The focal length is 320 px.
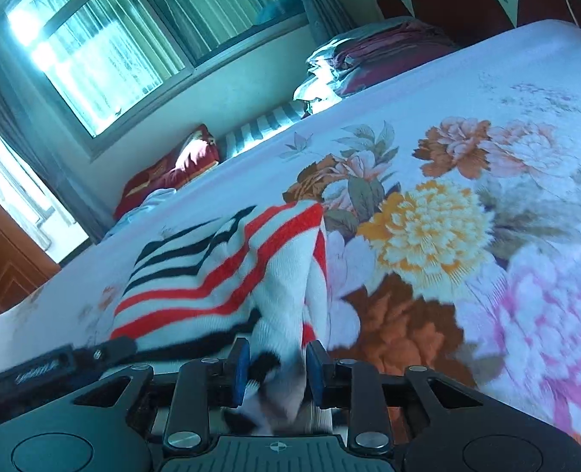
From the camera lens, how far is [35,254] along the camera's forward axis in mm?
2141

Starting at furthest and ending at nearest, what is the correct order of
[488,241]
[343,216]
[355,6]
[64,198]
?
[64,198]
[355,6]
[343,216]
[488,241]

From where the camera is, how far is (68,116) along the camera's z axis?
5.264ft

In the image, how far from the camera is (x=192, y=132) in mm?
1793

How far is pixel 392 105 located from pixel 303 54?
1.50 metres

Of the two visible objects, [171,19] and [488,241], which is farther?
[171,19]

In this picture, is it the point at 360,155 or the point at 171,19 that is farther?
the point at 171,19

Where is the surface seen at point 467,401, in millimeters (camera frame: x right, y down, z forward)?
(46, 41, 65)

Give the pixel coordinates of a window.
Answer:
(116, 48)

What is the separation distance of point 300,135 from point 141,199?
1.19 metres

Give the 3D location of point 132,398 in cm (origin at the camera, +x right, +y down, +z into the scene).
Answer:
(-3.9, 3.9, 6.4)

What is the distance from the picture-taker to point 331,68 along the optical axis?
952 millimetres

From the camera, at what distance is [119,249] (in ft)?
1.73

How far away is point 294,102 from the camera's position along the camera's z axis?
1655 mm

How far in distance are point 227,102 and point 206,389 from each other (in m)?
1.89

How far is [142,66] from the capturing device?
1.62 metres

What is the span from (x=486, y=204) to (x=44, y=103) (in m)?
2.30

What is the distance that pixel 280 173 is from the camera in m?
0.42
